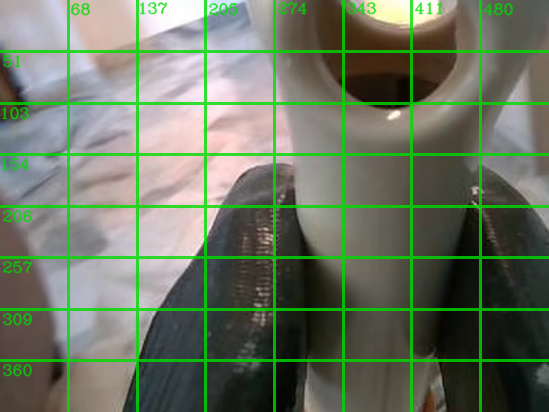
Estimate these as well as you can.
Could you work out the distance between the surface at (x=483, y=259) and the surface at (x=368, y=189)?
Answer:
0.019 m
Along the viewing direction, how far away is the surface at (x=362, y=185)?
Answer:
0.064 m
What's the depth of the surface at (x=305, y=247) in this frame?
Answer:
0.074 m
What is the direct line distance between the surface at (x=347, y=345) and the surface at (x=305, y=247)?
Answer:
0.016 m
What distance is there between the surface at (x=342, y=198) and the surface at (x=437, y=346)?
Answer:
0.033 m
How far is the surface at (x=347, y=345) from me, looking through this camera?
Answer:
0.082 m
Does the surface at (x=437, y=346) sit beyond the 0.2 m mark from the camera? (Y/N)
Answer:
N
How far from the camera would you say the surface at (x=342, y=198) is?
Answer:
0.066 m
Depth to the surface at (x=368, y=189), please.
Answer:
0.064 m
